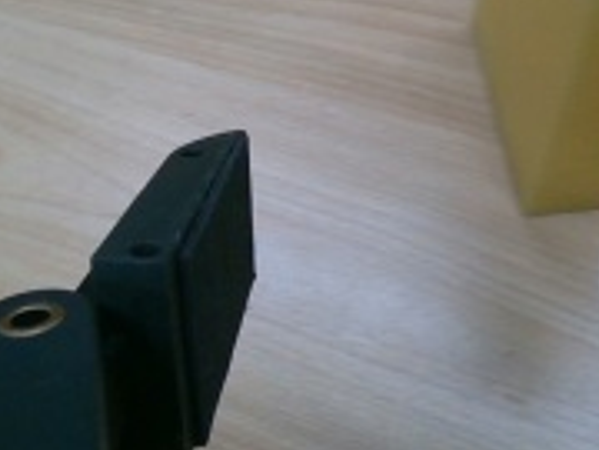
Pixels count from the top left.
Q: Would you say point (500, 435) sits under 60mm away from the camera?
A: No.
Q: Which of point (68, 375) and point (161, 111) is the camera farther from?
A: Point (161, 111) is farther.
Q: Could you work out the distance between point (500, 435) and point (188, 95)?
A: Somewhere around 117mm.
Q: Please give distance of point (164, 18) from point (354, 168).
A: Estimated: 80mm.
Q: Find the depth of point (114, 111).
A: Approximately 197mm.
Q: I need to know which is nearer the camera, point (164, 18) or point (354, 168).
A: Pretty sure it's point (354, 168).
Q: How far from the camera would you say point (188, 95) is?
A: Somewhere near 197mm.
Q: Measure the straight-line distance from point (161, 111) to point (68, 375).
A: Close to 139mm.
